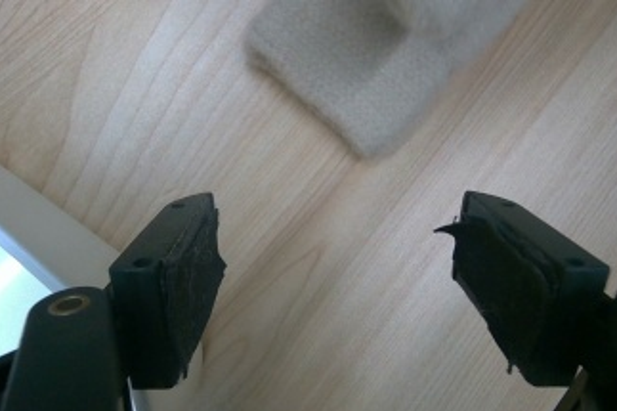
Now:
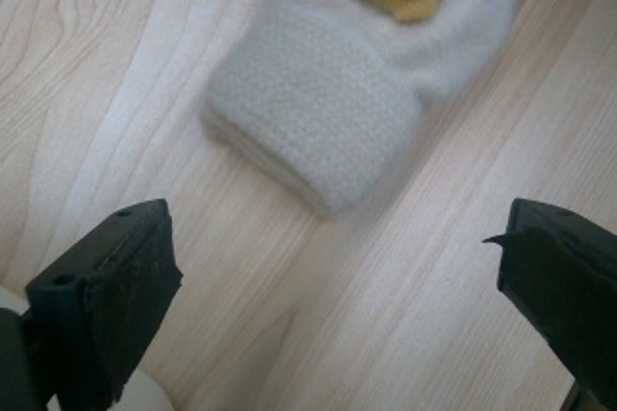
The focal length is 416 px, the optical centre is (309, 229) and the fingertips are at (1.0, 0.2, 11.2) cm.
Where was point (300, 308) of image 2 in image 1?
[329, 245]
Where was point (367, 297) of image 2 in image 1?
[397, 241]
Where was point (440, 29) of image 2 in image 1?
out of view
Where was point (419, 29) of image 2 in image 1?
out of view
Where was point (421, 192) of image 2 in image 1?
[459, 141]
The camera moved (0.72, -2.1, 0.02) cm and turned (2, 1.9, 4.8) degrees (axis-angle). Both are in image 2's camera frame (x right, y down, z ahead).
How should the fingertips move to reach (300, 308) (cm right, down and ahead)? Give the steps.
In image 1: (329, 245)
Lens distortion: small
Without the rotation = (329, 245) rotated by (-2, -1.9, -4.8) degrees = (317, 258)
Disparity in y = 258 - 308 = -50 px
Pixels from centre = 258 - 229 = 29 px
Depth = (focal length * move down - pixels from centre * move ahead) / disparity = (416 * (-2.1) - 29 * 0.02) / (-50) = (-873.6 - 0.58) / (-50) = -874.18 / (-50) = 17.5 cm
Right of the camera = (x - centre x) * depth / focal length = (300 - 309) * 17.5 / 416 = -0.4 cm
Down from the camera = (y - centre y) * depth / focal length = (308 - 229) * 17.5 / 416 = 3.3 cm
From the fingertips = (right, down, depth) - fingertips = (-0.4, 3.3, 17.5) - (1.0, 0.2, 11.2) = (-1.4, 3.1, 6.3) cm
Between the fingers? no
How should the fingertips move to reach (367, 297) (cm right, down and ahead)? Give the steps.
In image 1: (397, 241)
Lens distortion: small
Without the rotation = (397, 241) rotated by (-2, -1.9, -4.8) degrees = (384, 249)
Disparity in y = 249 - 297 = -48 px
Pixels from centre = 249 - 229 = 20 px
Depth = (focal length * move down - pixels from centre * move ahead) / disparity = (416 * (-2.1) - 20 * 0.02) / (-48) = (-873.6 - 0.4) / (-48) = -874 / (-48) = 18.2 cm
Right of the camera = (x - centre x) * depth / focal length = (367 - 309) * 18.2 / 416 = 2.5 cm
Down from the camera = (y - centre y) * depth / focal length = (297 - 229) * 18.2 / 416 = 3.0 cm
From the fingertips = (right, down, depth) - fingertips = (2.5, 3.0, 18.2) - (1.0, 0.2, 11.2) = (1.5, 2.8, 7.0) cm
Between the fingers? no
